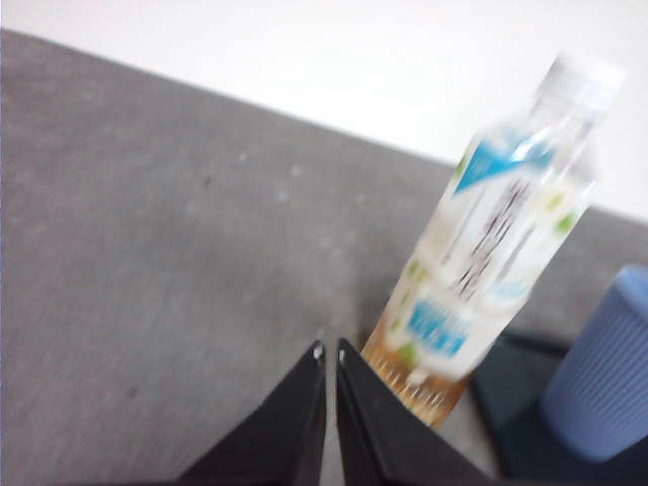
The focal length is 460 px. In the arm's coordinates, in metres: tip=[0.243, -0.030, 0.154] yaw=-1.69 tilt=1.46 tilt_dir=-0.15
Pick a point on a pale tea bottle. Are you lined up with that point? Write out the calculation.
Pale tea bottle: pixel (486, 254)
Going straight down, the gripper lands: below the image
Gap right in the image: about 0.073 m
Gap up in the image: about 0.091 m
Image right, in the arm's axes = (cos(yaw), sin(yaw)) = (cos(-1.69), sin(-1.69)) = (-0.119, -0.993)
Image up, in the arm's axes = (-sin(yaw), cos(yaw)) = (0.993, -0.119)
Move = gap right * image right + gap up * image up = 0.073 * (-0.119, -0.993) + 0.091 * (0.993, -0.119) = (0.082, -0.083) m
Goal = tip + move = (0.243, -0.030) + (0.082, -0.083) = (0.325, -0.113) m
Length of the move = sqrt(0.082^2 + (-0.083)^2) = 0.117 m
Lined up (within 0.02 m)? 0.117 >= 0.02, so no
